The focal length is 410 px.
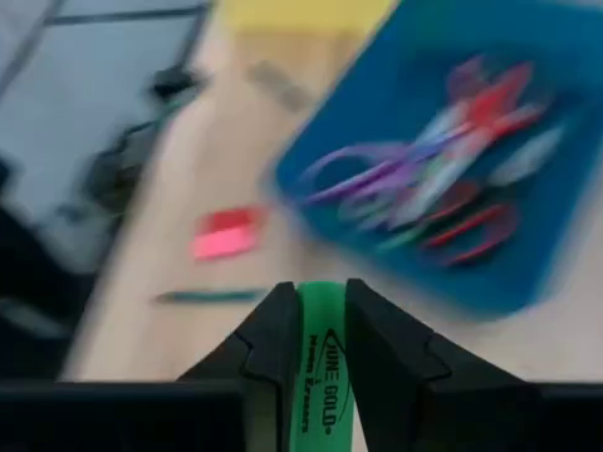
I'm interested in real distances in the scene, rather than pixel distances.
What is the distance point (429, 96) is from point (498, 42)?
0.217 feet

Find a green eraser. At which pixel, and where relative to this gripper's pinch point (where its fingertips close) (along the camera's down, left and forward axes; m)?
[322,364], offset (0.015, -0.001, -0.010)

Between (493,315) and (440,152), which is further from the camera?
(440,152)

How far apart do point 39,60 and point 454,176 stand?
2.354 meters

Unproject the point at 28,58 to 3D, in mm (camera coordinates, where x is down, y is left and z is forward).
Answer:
(-869, 1416, 2022)

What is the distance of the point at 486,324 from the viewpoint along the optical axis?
28.1cm

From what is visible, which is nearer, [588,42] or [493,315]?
[493,315]

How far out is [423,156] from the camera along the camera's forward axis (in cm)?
32.6

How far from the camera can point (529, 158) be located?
0.327 meters

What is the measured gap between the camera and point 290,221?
0.342 meters

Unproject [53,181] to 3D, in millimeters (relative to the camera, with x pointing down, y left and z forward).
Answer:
(-179, 999, 1580)

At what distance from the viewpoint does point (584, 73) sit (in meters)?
0.323

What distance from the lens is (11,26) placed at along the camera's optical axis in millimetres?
2101

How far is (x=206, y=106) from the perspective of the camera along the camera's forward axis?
42.3 cm

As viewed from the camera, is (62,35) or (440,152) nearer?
(440,152)

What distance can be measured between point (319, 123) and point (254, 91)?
133mm

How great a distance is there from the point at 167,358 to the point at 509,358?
0.238m

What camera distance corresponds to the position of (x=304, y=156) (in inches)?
12.59
